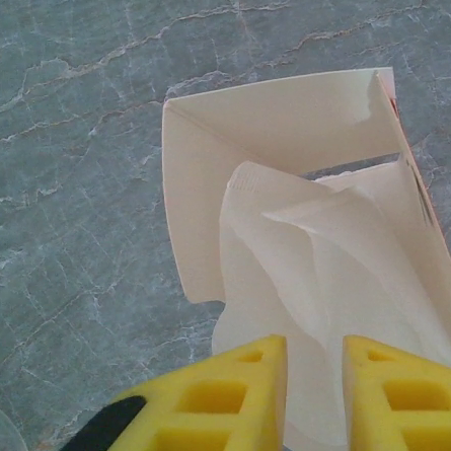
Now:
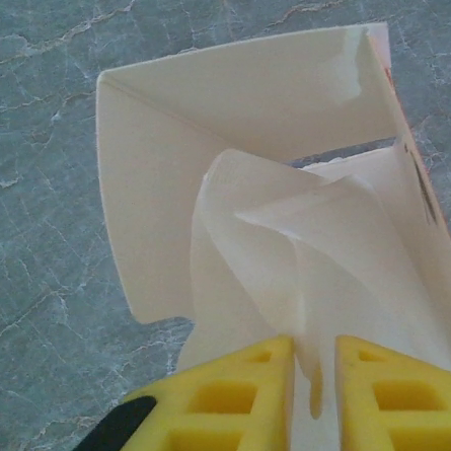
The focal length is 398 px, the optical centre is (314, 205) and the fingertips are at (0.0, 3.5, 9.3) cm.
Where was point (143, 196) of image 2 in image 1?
[195, 200]
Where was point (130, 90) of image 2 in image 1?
[187, 115]
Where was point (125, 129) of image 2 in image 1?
[183, 147]
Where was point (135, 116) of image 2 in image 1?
[190, 136]
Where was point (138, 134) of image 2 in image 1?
[191, 150]
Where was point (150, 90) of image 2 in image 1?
[202, 116]
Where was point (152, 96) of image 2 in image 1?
[203, 121]
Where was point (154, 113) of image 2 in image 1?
[204, 134]
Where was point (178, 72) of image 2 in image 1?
[225, 102]
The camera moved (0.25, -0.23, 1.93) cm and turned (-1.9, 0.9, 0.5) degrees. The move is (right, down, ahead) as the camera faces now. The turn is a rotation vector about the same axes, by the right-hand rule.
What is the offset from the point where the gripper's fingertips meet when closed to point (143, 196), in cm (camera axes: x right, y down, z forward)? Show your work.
Same point in image 1: (195, 200)
Lens distortion: small
With the camera's turn undone = (195, 200) rotated by (1.9, -0.9, -0.5) degrees = (188, 188)
Disparity in x = 188 - 143 = 45 px
Pixels from centre = 188 - 314 = -126 px
Depth = (focal length · move right - pixels from centre · move ahead) / disparity = (398 · 0.25 - (-126) · 1.93) / 45 = (99.5 - (-243.18)) / 45 = 342.68 / 45 = 7.6 cm
Right of the camera = (x - centre x) · depth / focal length = (143 - 314) · 7.6 / 398 = -3.3 cm
Down from the camera = (y - centre y) · depth / focal length = (196 - 205) · 7.6 / 398 = -0.2 cm
Offset = (right, down, depth) - fingertips = (-3.3, -0.2, 7.6) - (0.0, 3.5, 9.3) = (-3.3, -3.7, -1.7) cm
Is that point where the fingertips would close? no
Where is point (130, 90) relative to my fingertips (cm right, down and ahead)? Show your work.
Same point in image 1: (187, 115)
Lens distortion: small
With the camera's turn undone = (187, 115) rotated by (1.9, -0.9, -0.5) degrees = (178, 102)
Disparity in x = 178 - 130 = 48 px
Pixels from centre = 178 - 314 = -136 px
Depth = (focal length · move right - pixels from centre · move ahead) / disparity = (398 · 0.25 - (-136) · 1.93) / 48 = (99.5 - (-262.48)) / 48 = 361.98 / 48 = 7.5 cm
Right of the camera = (x - centre x) · depth / focal length = (130 - 314) · 7.5 / 398 = -3.5 cm
Down from the camera = (y - centre y) · depth / focal length = (90 - 205) · 7.5 / 398 = -2.2 cm
Offset = (right, down, depth) - fingertips = (-3.5, -2.2, 7.5) - (0.0, 3.5, 9.3) = (-3.5, -5.7, -1.8) cm
Is that point where the fingertips would close? no
